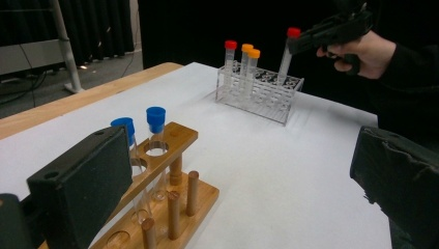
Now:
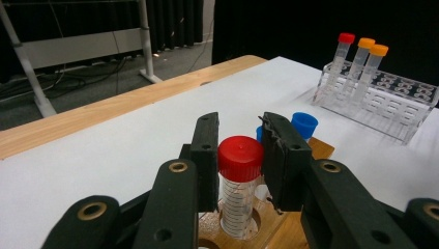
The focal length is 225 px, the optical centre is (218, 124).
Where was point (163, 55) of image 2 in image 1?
[91, 67]
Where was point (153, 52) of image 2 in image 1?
[79, 64]
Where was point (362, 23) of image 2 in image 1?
[268, 29]
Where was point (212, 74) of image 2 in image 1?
[129, 82]
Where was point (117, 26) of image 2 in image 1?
[30, 37]
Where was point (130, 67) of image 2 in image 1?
[53, 82]
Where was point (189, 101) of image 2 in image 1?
[101, 110]
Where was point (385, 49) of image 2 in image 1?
[258, 52]
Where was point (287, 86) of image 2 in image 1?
[197, 88]
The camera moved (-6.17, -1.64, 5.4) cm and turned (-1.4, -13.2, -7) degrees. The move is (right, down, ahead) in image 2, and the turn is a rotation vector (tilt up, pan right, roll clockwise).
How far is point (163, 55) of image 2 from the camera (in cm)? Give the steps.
Match in image 1: (91, 67)
Lens distortion: small
Without the rotation = (91, 67) rotated by (1.4, 13.2, 7) degrees = (159, 56)
Disparity in x = 159 − 163 = -4 px, too small to triangulate
Depth ≈ 229.9 cm
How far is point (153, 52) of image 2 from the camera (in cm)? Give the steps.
Match in image 1: (79, 64)
Lens distortion: small
Without the rotation = (79, 64) rotated by (1.4, 13.2, 7) degrees = (149, 52)
Disparity in x = 149 − 153 = -4 px, too small to triangulate
Depth ≈ 227.2 cm
